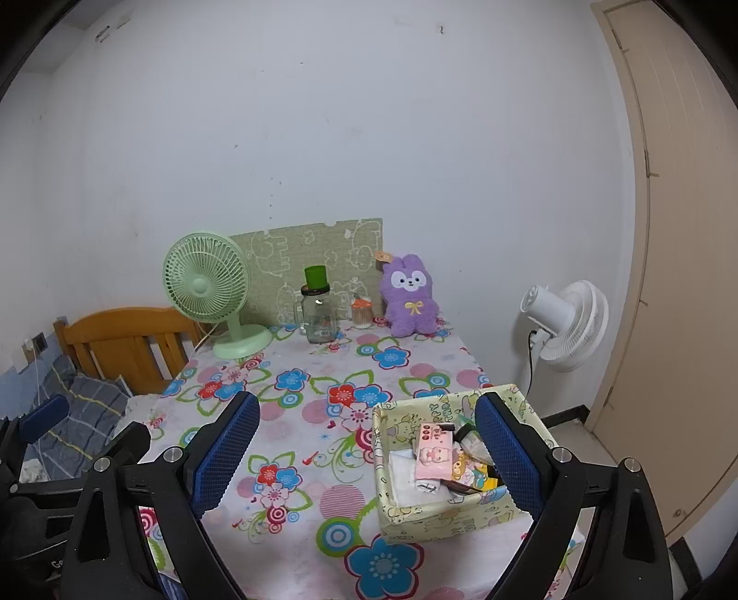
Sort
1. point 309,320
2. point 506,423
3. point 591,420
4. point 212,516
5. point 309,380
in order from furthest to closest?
point 591,420 → point 309,320 → point 309,380 → point 212,516 → point 506,423

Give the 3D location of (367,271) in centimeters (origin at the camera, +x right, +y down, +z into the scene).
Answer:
(0.2, -12.6, 78.8)

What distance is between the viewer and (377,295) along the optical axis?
2.679ft

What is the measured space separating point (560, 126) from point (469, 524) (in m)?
1.075

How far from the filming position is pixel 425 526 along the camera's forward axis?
0.691ft

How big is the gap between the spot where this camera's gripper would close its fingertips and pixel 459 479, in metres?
0.225

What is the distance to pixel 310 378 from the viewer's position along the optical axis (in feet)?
1.855

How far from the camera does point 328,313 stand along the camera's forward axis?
2.253ft

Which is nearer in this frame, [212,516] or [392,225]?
[212,516]

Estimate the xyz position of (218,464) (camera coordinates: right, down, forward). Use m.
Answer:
(-0.048, 0.048, 0.074)

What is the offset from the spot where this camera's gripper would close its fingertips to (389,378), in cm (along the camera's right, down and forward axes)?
(4.5, 8.4, 41.9)

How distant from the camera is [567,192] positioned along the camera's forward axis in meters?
0.710

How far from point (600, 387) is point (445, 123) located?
4.352ft

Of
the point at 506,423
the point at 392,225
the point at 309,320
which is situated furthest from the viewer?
the point at 392,225

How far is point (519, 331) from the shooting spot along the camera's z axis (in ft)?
2.943

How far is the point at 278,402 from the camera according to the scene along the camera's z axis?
497mm

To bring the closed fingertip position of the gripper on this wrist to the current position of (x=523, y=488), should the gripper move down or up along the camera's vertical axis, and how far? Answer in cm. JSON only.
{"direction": "down", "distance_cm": 1.7}

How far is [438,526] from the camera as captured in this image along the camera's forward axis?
0.215 metres

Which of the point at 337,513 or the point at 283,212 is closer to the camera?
the point at 337,513

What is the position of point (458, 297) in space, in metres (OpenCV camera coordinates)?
(0.278, -0.057, 0.834)

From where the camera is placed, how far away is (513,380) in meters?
0.981

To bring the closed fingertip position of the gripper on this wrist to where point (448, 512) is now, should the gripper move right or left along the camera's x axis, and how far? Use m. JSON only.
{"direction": "right", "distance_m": 0.071}

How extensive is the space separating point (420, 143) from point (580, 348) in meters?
0.694

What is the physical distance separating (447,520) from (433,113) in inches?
33.83

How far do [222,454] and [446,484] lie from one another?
10.89 inches

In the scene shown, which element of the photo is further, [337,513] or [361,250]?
[361,250]

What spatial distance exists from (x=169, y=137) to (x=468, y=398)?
0.992m
